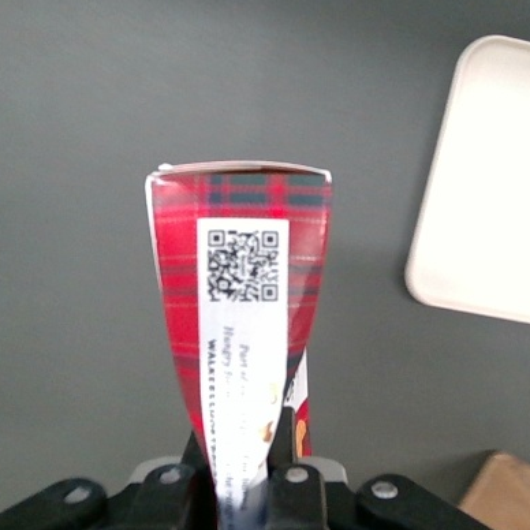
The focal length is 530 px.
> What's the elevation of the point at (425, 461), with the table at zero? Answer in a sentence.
It's 0.0cm up.
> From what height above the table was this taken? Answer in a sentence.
It's 52.8cm up.
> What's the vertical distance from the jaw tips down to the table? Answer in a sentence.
The drop is 37.9cm.
